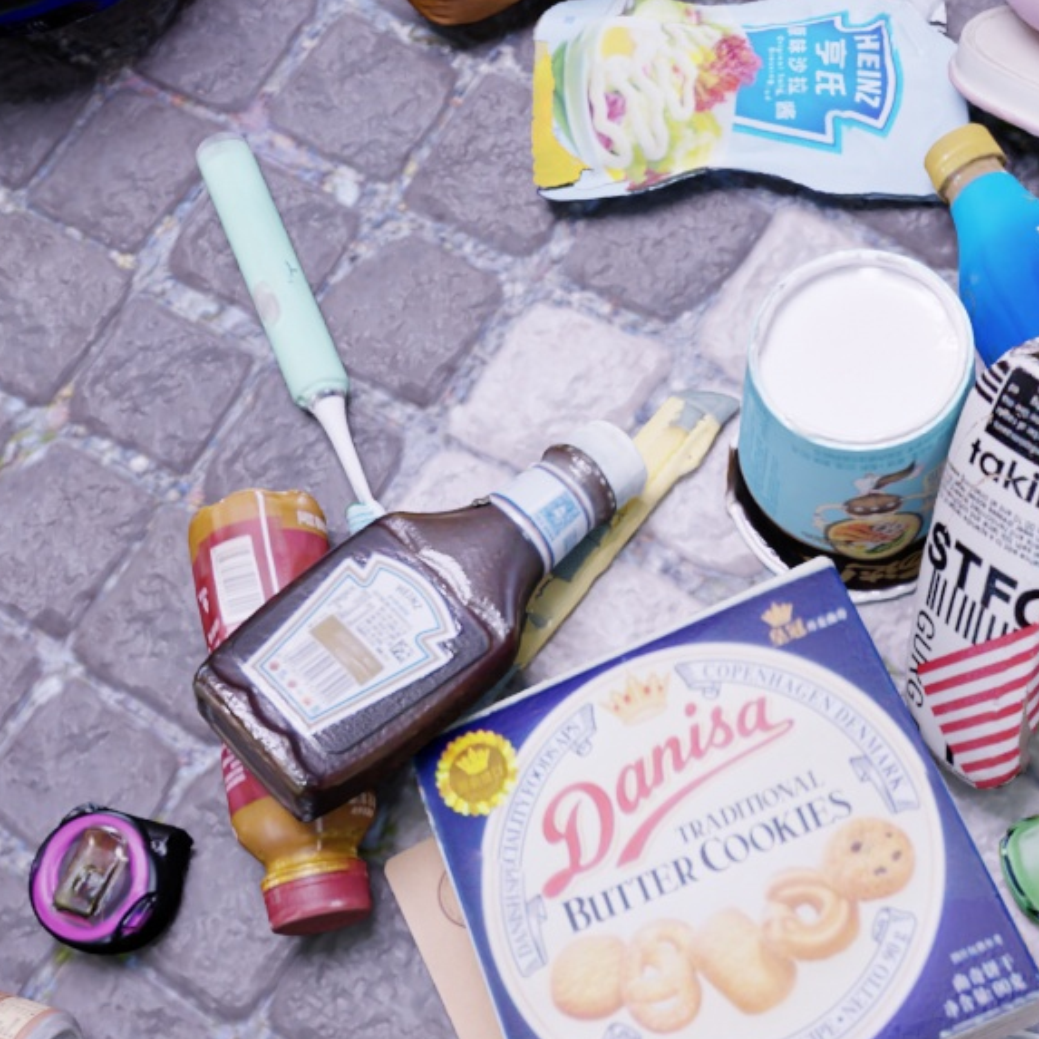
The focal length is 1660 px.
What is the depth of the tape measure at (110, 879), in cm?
66.4
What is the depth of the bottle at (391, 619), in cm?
64.0
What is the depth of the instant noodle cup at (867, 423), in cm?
63.3
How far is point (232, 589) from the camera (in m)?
0.638
